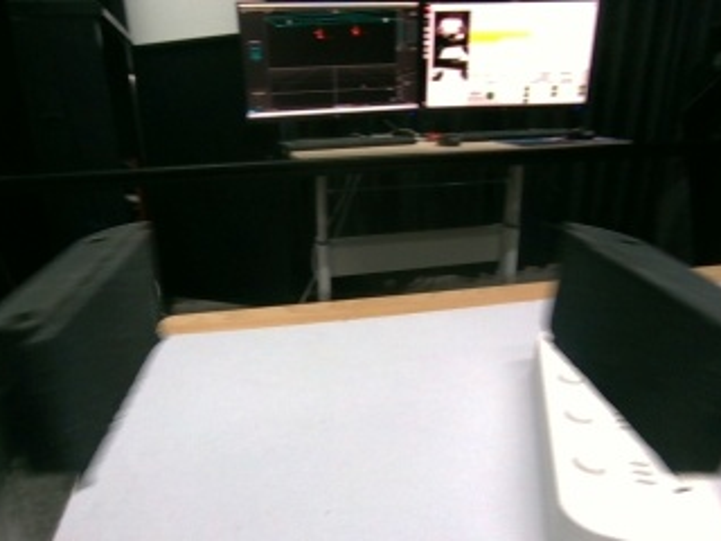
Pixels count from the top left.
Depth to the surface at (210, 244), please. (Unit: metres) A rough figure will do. That's 2.13 metres.
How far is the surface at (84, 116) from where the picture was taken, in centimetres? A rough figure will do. Maybe 130 centimetres.
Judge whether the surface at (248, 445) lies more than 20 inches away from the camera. No.
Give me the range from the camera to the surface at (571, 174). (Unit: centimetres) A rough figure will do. 256 centimetres.
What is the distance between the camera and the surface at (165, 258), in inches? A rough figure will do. Estimated at 84 inches.
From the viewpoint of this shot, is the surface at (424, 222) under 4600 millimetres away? Yes.
